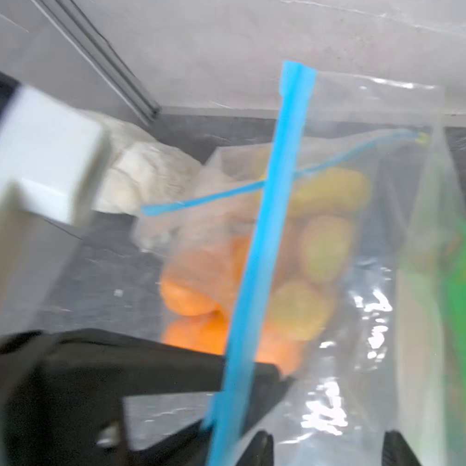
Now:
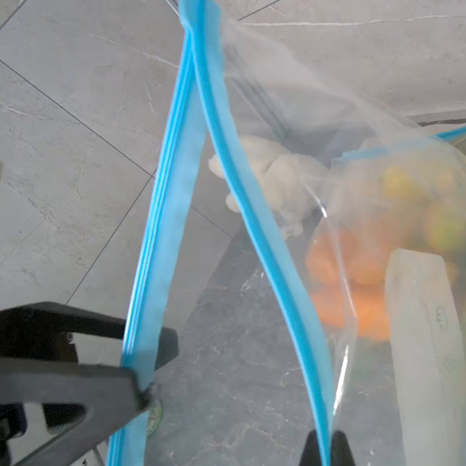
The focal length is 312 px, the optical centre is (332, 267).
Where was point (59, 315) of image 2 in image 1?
moved
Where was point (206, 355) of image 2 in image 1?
hidden
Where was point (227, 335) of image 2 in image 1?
hidden
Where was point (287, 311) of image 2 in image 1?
moved
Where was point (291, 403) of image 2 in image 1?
hidden
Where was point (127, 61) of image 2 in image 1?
out of view
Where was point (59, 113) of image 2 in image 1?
out of view
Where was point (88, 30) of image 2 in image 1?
out of view
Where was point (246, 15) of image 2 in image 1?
out of view
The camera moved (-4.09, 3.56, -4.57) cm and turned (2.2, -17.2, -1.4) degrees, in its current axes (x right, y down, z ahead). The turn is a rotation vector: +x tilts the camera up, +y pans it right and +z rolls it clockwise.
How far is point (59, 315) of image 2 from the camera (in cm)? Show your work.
Same point in image 1: it moved, so can't triangulate
Estimated depth ~ 16.0 cm
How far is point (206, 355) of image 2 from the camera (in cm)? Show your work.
Same point in image 1: hidden, so can't triangulate
Estimated depth ~ 56.5 cm
